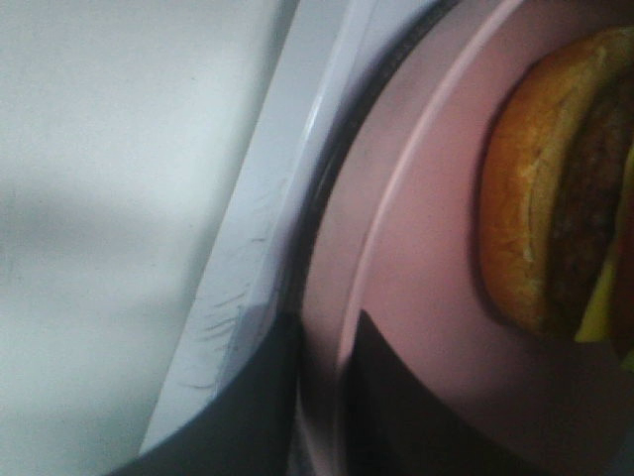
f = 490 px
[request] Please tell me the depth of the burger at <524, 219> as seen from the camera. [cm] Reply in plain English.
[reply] The burger at <524, 219> lies at roughly 14.5 cm from the camera.
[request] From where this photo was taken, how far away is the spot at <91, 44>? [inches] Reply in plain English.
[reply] Seen from the camera, the spot at <91, 44> lies at a depth of 5.6 in.
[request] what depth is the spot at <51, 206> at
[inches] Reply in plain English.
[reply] Looking through the camera, the spot at <51, 206> is about 5.7 in away.
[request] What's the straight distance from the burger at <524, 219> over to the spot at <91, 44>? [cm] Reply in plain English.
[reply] The real-world distance between the burger at <524, 219> and the spot at <91, 44> is approximately 13.4 cm.
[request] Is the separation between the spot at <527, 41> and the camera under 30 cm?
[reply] yes
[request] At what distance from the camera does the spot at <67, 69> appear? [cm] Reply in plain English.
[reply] Relative to the camera, the spot at <67, 69> sits at a depth of 13.9 cm.
